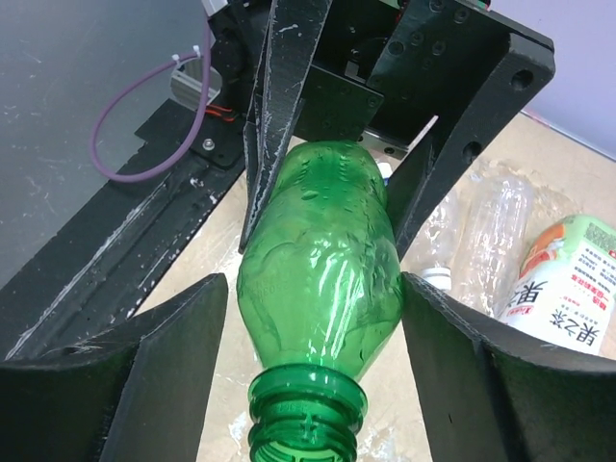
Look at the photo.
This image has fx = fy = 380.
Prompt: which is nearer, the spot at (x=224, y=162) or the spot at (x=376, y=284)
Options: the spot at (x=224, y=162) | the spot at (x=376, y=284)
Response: the spot at (x=376, y=284)

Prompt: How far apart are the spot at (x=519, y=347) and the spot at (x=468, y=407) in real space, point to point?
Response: 0.8 inches.

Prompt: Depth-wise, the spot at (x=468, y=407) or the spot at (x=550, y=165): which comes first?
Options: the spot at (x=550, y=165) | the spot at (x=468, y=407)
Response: the spot at (x=468, y=407)

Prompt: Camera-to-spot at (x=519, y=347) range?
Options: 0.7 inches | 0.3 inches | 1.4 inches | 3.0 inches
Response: 3.0 inches

